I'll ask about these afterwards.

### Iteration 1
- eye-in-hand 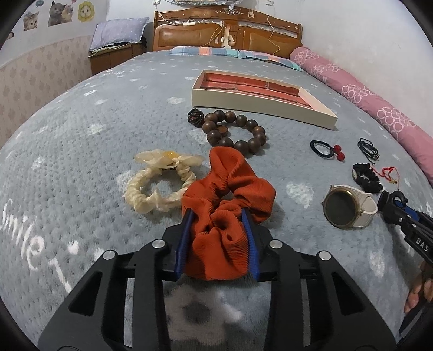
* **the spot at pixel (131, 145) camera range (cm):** 21
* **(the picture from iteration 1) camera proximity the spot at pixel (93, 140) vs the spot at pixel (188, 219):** spot at pixel (188, 219)

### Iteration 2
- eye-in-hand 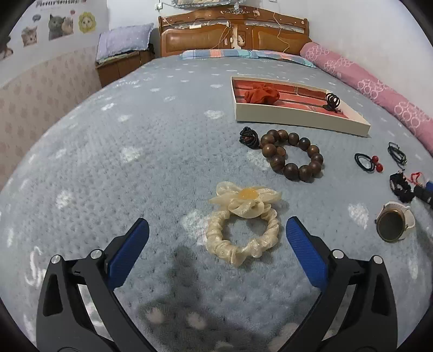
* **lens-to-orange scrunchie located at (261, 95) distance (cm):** 30
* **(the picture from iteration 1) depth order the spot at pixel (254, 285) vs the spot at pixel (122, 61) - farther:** spot at pixel (122, 61)
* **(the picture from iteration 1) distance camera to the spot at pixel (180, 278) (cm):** 10
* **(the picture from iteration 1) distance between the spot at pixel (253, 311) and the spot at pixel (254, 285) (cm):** 2
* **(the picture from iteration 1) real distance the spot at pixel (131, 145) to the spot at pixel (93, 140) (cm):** 8
